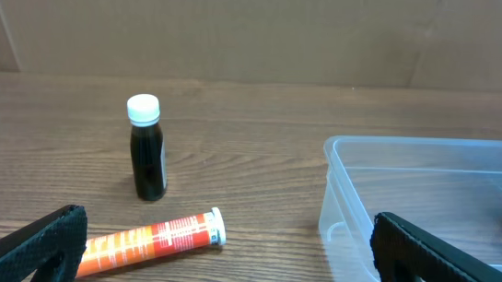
[request] Reading the picture as a north-up map, is the orange tube further north than the white cap at <144, 110>?
A. no
B. yes
[reply] A.
[request] Measuring x from the photo's centre, increasing to the left, is the orange tube's horizontal error positive or negative?
A. positive
B. negative
[reply] A.
[request] If this photo were flipped left to right, which half would the part of the container at <344, 191> appear in, right or left?
A. right
B. left
[reply] B.
[request] Measured horizontally, which side edge of the photo is a shorter distance from the white cap at <144, 110>: right or left?
A. right
B. left
[reply] B.
